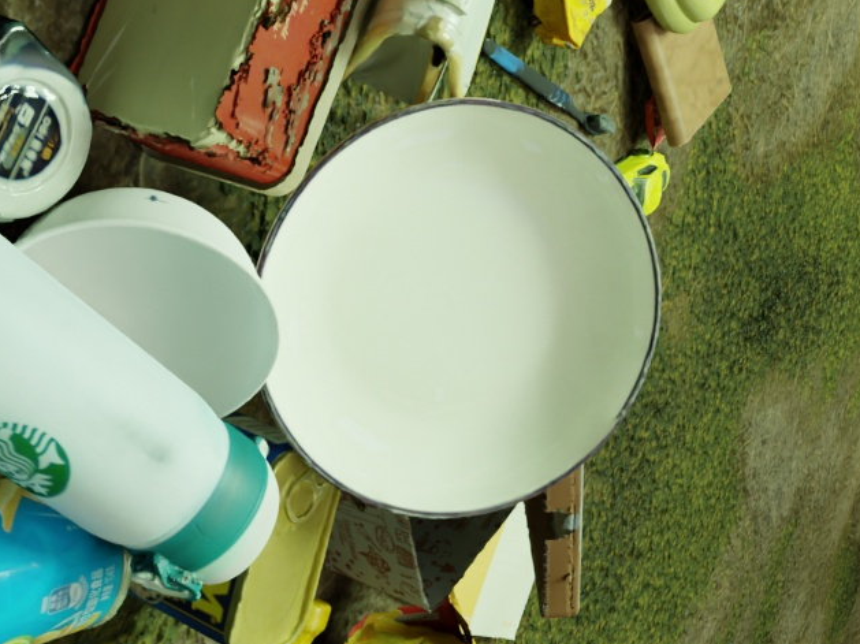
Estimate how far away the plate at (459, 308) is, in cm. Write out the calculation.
Edge pixels: (459, 99), (459, 517)
Actual size parallel to the image plane ~ 19.3 cm
Size in pixels = 517 - 99 = 418 px
Focal length ~ 1250 px
Depth = focal length * actual size / size in pixels = 1250 * 19.3 / 418 = 57.7 cm
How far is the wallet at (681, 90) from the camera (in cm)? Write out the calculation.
Edge pixels: (648, 18), (687, 143)
Actual size parallel to the image plane ~ 10.0 cm
Size in pixels = sqrt((687 - 648)**2 + (143 - 18)**2) = 131 px
Depth = focal length * actual size / size in pixels = 1250 * 10.0 / 131 = 95.4 cm
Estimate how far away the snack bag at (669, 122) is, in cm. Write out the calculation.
Edge pixels: (644, 112), (710, 112)
Actual size parallel to the image plane ~ 5.2 cm
Size in pixels = 710 - 644 = 66 px
Depth = focal length * actual size / size in pixels = 1250 * 5.2 / 66 = 98.5 cm
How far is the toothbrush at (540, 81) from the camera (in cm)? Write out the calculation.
Edge pixels: (482, 48), (610, 133)
Actual size parallel to the image plane ~ 10.2 cm
Size in pixels = sqrt((610 - 482)**2 + (133 - 48)**2) = 154 px
Depth = focal length * actual size / size in pixels = 1250 * 10.2 / 154 = 82.8 cm
